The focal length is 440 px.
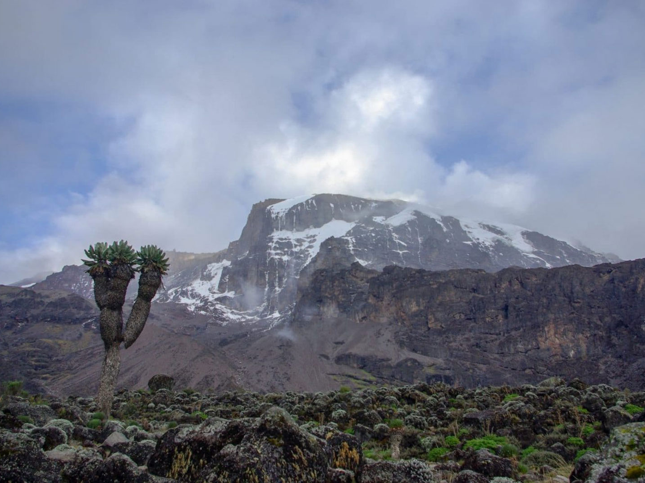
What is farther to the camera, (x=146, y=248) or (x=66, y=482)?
(x=146, y=248)

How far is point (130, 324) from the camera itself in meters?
30.5

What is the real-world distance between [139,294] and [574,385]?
32140 millimetres

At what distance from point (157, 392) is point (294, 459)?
4164cm

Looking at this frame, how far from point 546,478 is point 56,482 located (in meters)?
8.69

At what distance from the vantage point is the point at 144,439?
11.8m

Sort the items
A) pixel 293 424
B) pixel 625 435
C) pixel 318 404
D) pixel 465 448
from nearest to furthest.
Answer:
1. pixel 625 435
2. pixel 293 424
3. pixel 465 448
4. pixel 318 404

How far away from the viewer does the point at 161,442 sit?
6951mm

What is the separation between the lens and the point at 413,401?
3054 centimetres

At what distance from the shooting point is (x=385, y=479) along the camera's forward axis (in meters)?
6.29

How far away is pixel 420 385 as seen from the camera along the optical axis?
35.7 metres

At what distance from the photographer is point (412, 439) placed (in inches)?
629

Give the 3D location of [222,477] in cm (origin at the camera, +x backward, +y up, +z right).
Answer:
(-498, -269, -114)

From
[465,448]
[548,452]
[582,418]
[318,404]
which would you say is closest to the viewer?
[548,452]

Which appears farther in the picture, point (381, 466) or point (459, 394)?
point (459, 394)

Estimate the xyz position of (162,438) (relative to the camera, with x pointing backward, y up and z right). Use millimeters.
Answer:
(-6994, -3141, -2554)

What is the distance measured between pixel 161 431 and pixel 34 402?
688 inches

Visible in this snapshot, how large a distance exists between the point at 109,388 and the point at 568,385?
33.4 meters

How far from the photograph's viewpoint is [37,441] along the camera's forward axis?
744 centimetres

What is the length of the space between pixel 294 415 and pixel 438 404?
29.9ft

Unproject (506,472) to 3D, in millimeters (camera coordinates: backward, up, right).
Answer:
(-8509, -4537, 3599)

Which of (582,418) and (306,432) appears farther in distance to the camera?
(582,418)

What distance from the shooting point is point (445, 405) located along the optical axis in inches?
1027
